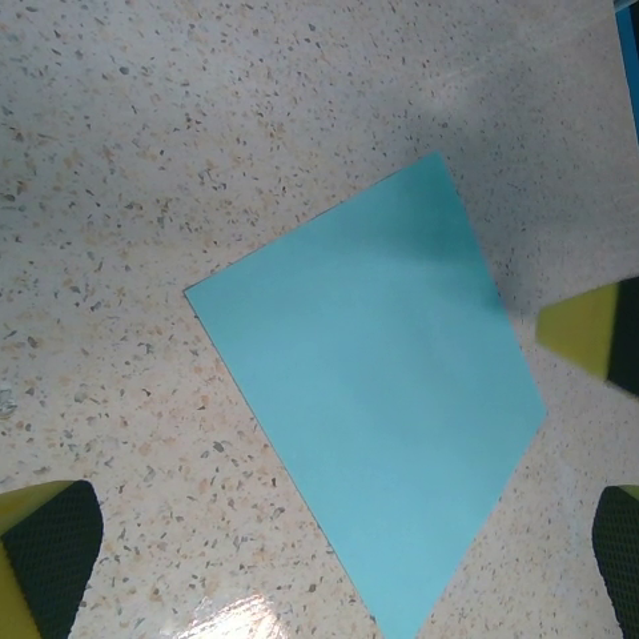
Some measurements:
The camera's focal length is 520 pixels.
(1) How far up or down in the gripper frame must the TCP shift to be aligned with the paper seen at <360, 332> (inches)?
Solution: down: 2
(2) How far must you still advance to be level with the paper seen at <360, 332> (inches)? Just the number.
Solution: 6
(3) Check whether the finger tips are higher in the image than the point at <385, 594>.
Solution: yes
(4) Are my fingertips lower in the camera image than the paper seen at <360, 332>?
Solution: yes
